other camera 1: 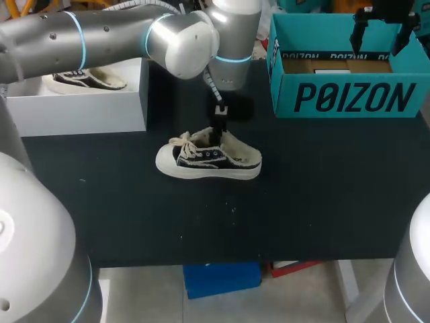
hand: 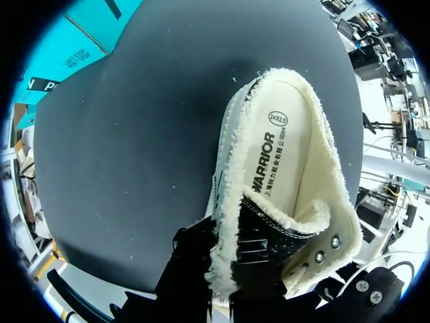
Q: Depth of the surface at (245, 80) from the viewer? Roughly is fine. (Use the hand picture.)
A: approx. 124 mm
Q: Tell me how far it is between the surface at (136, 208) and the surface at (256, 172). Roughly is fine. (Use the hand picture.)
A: approx. 124 mm
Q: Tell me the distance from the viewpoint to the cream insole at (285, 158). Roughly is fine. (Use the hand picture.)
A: approx. 114 mm
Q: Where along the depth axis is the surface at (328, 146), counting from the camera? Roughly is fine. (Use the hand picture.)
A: approx. 86 mm
